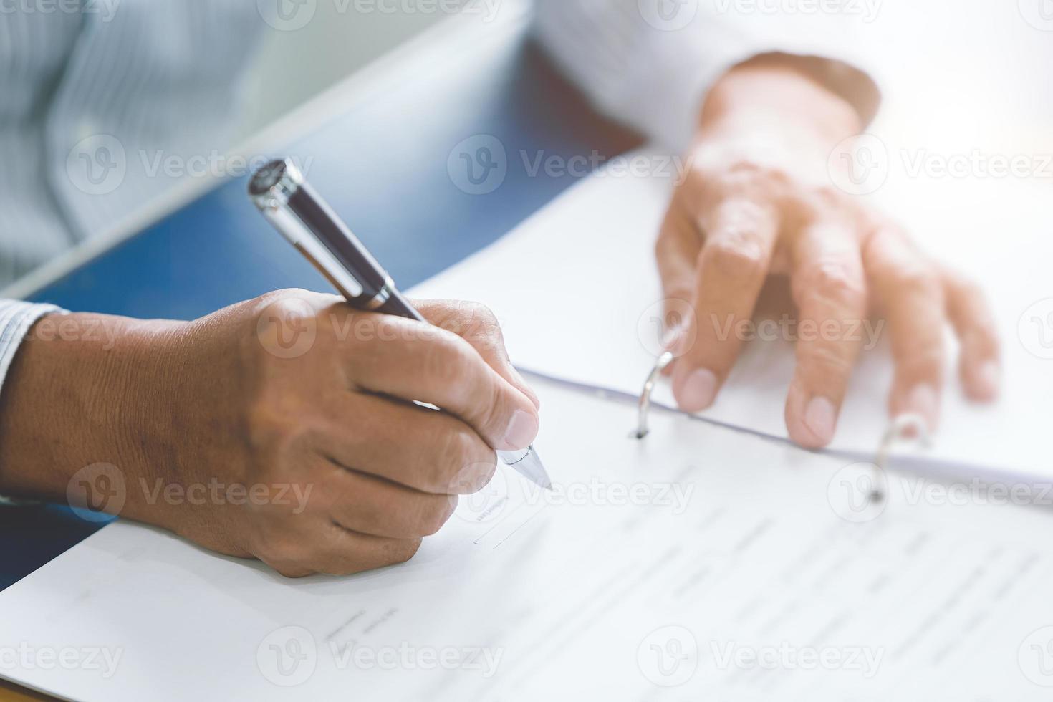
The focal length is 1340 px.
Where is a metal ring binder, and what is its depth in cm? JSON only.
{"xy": [647, 392], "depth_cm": 45.2}
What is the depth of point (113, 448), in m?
0.428
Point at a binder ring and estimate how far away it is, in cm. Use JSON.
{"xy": [895, 438], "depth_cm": 43.4}
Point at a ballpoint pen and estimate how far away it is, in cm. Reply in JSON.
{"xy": [347, 263], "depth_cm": 37.0}
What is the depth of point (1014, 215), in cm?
54.7
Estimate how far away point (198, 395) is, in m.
0.406
